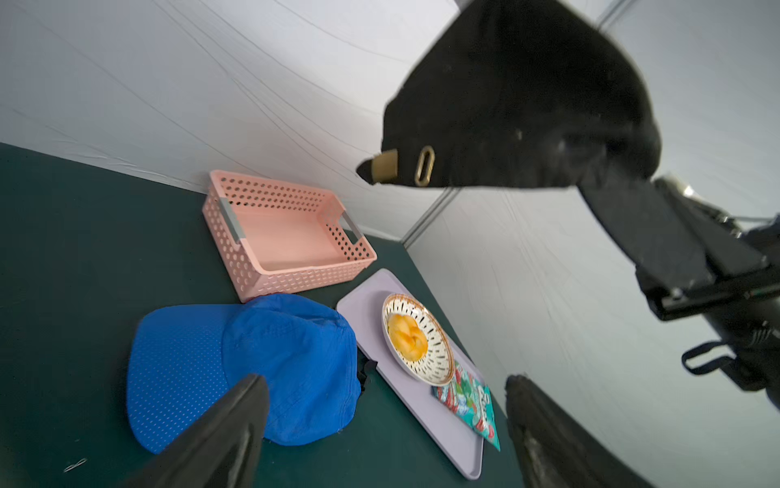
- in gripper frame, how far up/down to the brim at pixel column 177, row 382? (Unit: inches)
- Down by 6.3 inches.
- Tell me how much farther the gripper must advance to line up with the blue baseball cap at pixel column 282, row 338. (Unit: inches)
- 7.2 inches.
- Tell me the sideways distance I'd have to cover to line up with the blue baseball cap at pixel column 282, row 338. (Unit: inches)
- Left by 4.9 inches.
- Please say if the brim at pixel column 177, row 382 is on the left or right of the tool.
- Left.
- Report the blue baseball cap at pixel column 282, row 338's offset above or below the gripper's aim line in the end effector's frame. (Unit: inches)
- Down by 6.6 inches.
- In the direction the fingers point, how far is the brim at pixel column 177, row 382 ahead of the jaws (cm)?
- 12.1 centimetres.
